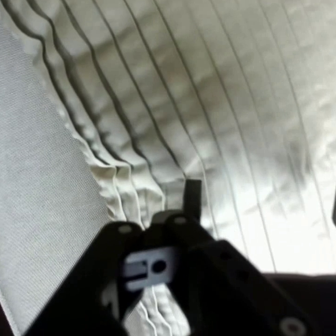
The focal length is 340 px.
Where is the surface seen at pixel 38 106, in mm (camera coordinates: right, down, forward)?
(-110, -52, 305)

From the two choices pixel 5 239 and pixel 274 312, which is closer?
pixel 274 312

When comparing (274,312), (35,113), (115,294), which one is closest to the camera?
(274,312)

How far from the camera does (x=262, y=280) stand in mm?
83

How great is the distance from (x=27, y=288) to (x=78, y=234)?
0.083 meters

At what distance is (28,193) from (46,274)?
3.22 inches

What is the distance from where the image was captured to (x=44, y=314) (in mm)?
83

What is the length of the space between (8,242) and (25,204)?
0.150ft

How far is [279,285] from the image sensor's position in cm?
8.9

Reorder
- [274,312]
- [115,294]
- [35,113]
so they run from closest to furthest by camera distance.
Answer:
[274,312]
[115,294]
[35,113]

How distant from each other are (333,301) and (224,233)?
0.098 meters

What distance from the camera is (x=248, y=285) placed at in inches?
3.22

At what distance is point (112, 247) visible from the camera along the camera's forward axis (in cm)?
10.7

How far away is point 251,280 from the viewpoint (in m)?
0.084

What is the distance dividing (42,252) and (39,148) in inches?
3.98

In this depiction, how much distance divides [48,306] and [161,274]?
4.3 centimetres

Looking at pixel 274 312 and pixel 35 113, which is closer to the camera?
pixel 274 312

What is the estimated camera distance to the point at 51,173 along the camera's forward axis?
315 mm

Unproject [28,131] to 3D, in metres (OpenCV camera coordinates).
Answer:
(-0.121, -0.032, 0.312)

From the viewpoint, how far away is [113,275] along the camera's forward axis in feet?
0.313

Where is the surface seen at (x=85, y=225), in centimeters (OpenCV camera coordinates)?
(-7.4, 5.2, 32.2)

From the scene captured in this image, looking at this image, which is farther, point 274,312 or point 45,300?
point 45,300

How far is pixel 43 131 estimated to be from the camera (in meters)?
0.309
